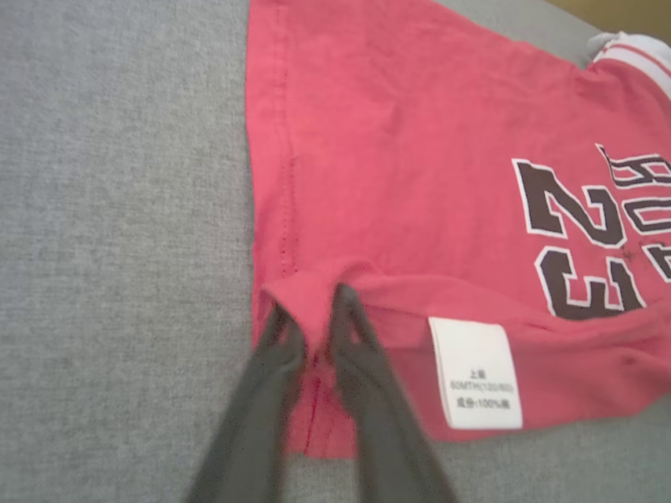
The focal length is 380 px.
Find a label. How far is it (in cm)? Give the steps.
Position in the image: (478, 385)
Edges: (468, 321), (485, 428)
Span in pixels = sqrt((485 - 468)^2 + (428 - 321)^2) = 108 px
Physical span: about 3.1 cm
Distance = focal length * physical span / span in pixels = 380 * 3.1 / 108 = 10.9 cm
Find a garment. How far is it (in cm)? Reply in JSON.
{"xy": [489, 184], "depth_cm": 19.0}
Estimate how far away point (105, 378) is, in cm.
11.0
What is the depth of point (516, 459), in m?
0.158
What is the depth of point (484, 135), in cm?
20.1
